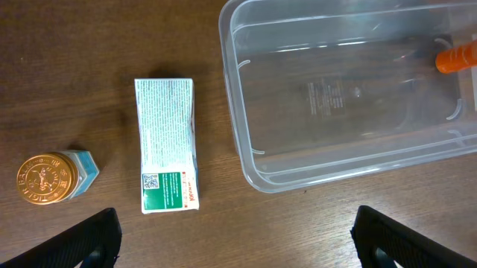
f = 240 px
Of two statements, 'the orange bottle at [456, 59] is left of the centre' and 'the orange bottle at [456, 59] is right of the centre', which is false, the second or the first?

the first

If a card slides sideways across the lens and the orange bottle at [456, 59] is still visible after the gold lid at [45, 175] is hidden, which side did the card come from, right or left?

left

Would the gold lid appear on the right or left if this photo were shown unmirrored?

left

